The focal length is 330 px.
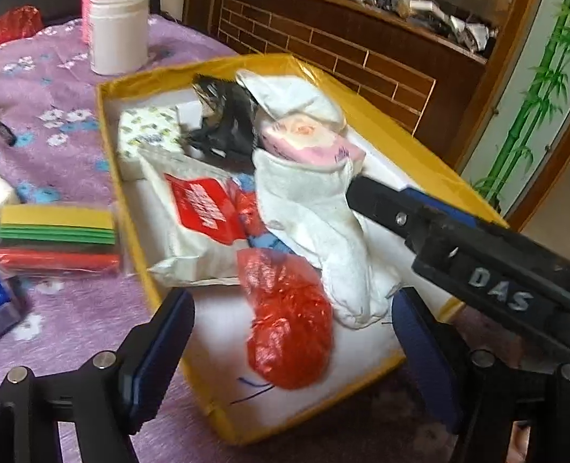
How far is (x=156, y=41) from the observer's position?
0.440 metres

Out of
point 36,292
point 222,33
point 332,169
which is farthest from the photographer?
point 222,33

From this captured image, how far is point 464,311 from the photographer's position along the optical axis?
0.688 ft

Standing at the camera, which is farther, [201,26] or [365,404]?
[201,26]

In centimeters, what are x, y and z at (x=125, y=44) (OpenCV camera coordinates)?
(-20.9, -23.6, 34.2)

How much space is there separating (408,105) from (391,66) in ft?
0.382

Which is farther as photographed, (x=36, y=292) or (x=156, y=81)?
(x=156, y=81)

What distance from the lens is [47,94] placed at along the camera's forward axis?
305mm

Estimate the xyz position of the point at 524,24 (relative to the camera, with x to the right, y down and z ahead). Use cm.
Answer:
(55.4, -46.4, 49.9)

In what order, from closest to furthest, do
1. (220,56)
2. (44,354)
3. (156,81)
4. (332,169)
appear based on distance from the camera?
1. (44,354)
2. (332,169)
3. (156,81)
4. (220,56)

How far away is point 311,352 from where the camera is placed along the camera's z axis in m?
0.145

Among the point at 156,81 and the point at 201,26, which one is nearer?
the point at 156,81

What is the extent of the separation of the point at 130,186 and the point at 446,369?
233mm

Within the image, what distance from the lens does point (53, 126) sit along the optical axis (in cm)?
26.8

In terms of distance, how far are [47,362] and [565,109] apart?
1.061 metres

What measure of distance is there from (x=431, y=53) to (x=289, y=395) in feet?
2.748

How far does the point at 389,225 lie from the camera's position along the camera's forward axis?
14.6 centimetres

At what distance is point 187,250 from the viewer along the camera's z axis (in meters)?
0.151

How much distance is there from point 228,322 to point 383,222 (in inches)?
3.93

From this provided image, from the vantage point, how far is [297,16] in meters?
0.879

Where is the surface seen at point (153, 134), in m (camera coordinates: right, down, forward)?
(-0.104, -0.075, 0.238)

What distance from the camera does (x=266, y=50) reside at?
1.040 meters

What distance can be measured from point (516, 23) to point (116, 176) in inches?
32.78
